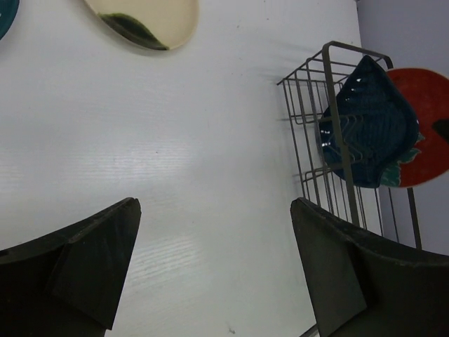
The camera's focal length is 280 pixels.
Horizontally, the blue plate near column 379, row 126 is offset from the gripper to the right.
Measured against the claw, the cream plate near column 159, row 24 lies left.
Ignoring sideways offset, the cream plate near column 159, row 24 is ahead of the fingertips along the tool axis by 26 cm.
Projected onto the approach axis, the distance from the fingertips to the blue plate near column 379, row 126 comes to 26 cm.
